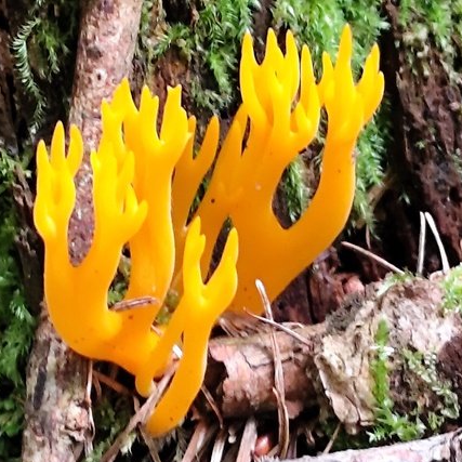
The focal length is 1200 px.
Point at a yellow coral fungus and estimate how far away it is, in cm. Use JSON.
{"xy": [168, 196], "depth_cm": 21.0}
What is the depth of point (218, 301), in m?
0.199
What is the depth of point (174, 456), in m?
0.222
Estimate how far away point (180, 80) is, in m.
0.245
